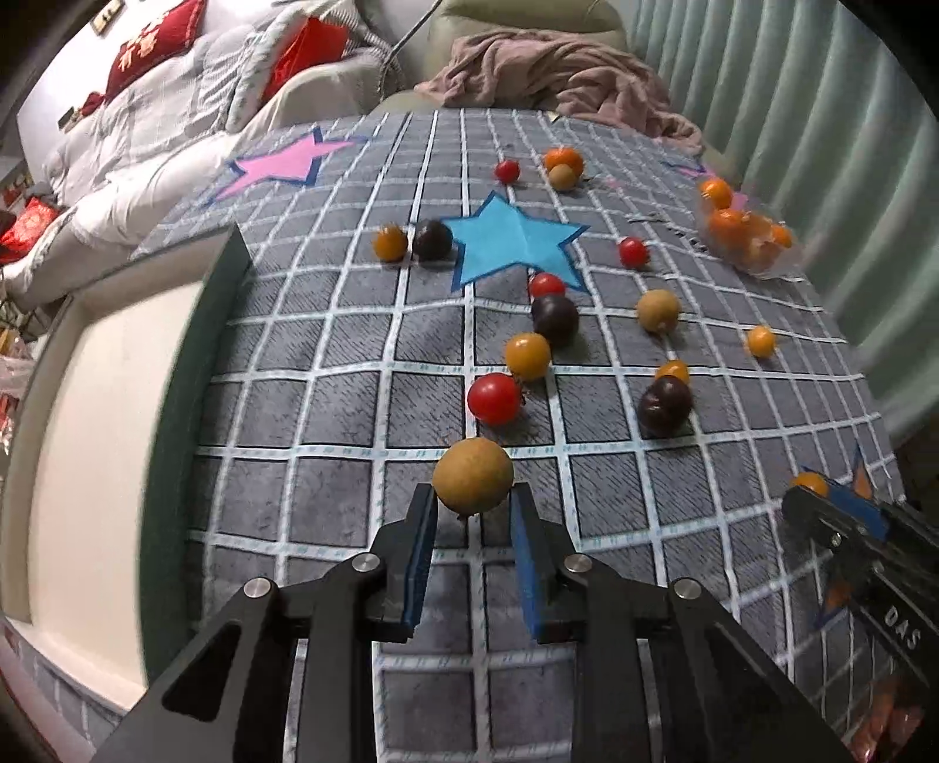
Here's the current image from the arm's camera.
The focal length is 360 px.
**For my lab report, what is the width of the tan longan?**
27 mm

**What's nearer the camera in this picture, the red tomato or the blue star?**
The red tomato

